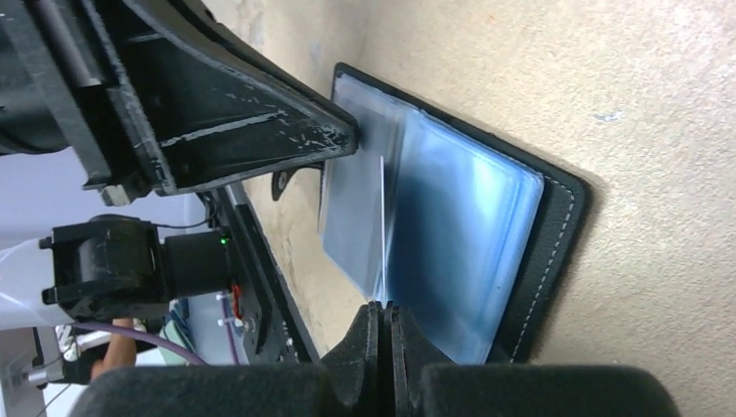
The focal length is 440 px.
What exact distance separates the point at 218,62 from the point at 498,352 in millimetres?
143

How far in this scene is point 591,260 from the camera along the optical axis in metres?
0.115

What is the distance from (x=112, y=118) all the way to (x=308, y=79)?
4.77 inches

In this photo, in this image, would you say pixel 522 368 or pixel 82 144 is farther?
pixel 82 144

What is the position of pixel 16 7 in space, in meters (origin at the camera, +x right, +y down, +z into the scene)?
(-0.112, -0.064, 0.147)

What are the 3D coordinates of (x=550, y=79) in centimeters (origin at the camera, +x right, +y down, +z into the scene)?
(5.2, -3.7, 12.2)

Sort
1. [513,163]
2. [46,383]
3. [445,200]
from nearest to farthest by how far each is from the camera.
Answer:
1. [513,163]
2. [445,200]
3. [46,383]

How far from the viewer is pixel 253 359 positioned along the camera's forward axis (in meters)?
0.433

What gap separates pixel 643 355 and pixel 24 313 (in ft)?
1.367

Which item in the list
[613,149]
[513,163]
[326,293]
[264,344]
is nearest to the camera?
[613,149]

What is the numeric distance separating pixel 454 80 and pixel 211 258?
0.339 m

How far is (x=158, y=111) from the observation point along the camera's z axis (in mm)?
178

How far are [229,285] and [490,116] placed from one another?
36.1cm

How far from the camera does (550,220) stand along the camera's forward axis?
4.72 inches

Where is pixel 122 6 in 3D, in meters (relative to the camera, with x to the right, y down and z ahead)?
(-0.087, -0.072, 0.161)

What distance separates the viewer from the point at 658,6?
95 millimetres

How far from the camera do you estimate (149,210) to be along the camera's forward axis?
702 mm

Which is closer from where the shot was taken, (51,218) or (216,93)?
(216,93)

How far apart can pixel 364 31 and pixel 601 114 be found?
12.9 cm

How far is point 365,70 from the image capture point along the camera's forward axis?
21.0 centimetres

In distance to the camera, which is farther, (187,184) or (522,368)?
(187,184)

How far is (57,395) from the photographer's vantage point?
1.184 metres

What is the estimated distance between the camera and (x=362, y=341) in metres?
0.101
